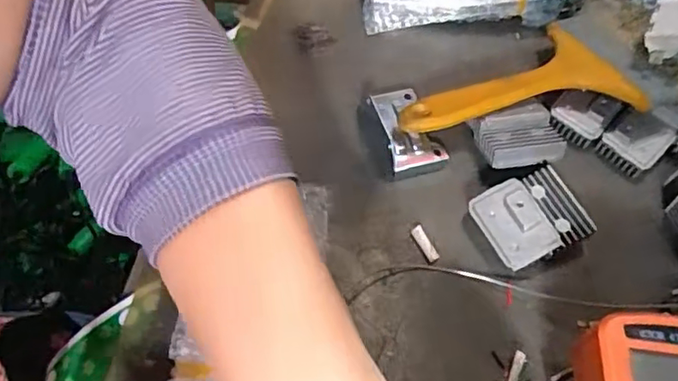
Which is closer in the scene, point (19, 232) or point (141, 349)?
point (141, 349)

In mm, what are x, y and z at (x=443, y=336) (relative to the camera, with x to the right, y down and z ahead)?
(53, 75, 300)

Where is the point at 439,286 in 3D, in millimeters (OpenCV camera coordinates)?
(54, 51, 313)

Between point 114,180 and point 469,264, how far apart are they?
0.19 metres

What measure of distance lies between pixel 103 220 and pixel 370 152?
6.63 inches

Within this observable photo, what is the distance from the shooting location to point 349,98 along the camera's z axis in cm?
37.9

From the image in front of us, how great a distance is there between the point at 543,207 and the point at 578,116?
0.268ft

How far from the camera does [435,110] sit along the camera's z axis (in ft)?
1.13

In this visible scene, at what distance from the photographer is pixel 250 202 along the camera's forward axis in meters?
0.21

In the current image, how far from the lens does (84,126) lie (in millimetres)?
224

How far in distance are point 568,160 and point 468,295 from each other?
0.405ft

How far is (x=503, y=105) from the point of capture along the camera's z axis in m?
0.35

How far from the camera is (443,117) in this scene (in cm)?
34.1

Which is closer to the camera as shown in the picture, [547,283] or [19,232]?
[547,283]

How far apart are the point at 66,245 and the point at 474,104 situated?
795 millimetres

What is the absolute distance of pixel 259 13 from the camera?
15.66 inches

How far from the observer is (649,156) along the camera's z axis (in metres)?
0.36

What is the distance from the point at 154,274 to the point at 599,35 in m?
0.32

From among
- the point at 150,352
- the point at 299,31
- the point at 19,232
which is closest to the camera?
the point at 150,352

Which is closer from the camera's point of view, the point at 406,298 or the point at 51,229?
the point at 406,298

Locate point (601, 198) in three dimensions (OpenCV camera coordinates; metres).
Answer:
(0.161, 0.005, 0.358)

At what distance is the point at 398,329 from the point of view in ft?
0.99

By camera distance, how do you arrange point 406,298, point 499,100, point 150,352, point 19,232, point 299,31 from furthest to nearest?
point 19,232, point 299,31, point 499,100, point 406,298, point 150,352
